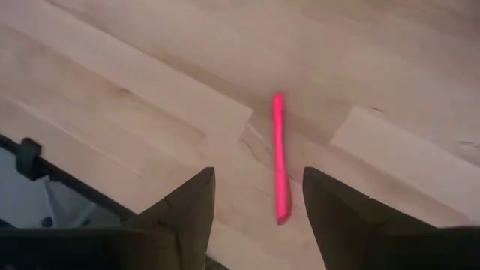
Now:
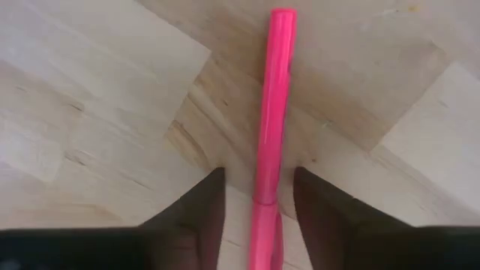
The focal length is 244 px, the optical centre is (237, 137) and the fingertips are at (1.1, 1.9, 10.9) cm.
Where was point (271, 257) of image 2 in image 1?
[286, 199]
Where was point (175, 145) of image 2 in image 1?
[241, 149]
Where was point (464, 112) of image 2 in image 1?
[366, 126]
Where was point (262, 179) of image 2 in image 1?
[277, 160]
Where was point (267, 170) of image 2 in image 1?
[279, 156]
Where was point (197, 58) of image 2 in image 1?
[247, 112]
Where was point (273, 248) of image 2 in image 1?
[285, 194]
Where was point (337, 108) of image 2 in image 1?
[308, 129]
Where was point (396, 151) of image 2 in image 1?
[339, 145]
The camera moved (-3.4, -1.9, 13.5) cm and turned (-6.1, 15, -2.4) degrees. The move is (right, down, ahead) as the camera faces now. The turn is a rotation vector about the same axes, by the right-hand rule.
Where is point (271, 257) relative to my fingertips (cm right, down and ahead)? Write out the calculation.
In image 1: (286, 199)
Lens distortion: small
Corrected for the turn = (286, 199) rotated by (6.1, -15, 2.4) degrees = (219, 172)
Disparity in y = 172 − 257 = -85 px
Pixels from centre = 172 − 137 = 35 px
Depth = (focal length × move down − pixels from centre × move ahead) ÷ disparity = (244 × (-1.9) − 35 × 13.5) ÷ (-85) = (-463.6 − 472.5) ÷ (-85) = -936.1 ÷ (-85) = 11.0 cm
Right of the camera = (x − centre x) × depth ÷ focal length = (271 − 237) × 11.0 ÷ 244 = 1.5 cm
Down from the camera = (y − centre y) × depth ÷ focal length = (257 − 137) × 11.0 ÷ 244 = 5.4 cm
From the fingertips = (right, down, depth) − fingertips = (1.5, 5.4, 11.0) − (1.1, 1.9, 10.9) = (0.4, 3.5, 0.1) cm
Would the fingertips close on that exact spot? no
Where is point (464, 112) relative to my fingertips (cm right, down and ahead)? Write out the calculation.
In image 1: (366, 126)
Lens distortion: small
Corrected for the turn = (366, 126) rotated by (6.1, -15, 2.4) degrees = (294, 106)
Disparity in x = 294 − 464 = -170 px
Pixels from centre = 294 − 237 = 57 px
Depth = (focal length × move right − pixels from centre × move ahead) ÷ disparity = (244 × (-3.4) − 57 × 13.5) ÷ (-170) = (-829.6 − 769.5) ÷ (-170) = -1599.1 ÷ (-170) = 9.4 cm
Right of the camera = (x − centre x) × depth ÷ focal length = (464 − 237) × 9.4 ÷ 244 = 8.7 cm
Down from the camera = (y − centre y) × depth ÷ focal length = (112 − 137) × 9.4 ÷ 244 = -1.0 cm
From the fingertips = (right, down, depth) − fingertips = (8.7, -1.0, 9.4) − (1.1, 1.9, 10.9) = (7.6, -2.9, -1.5) cm
Would the fingertips close on that exact spot? no
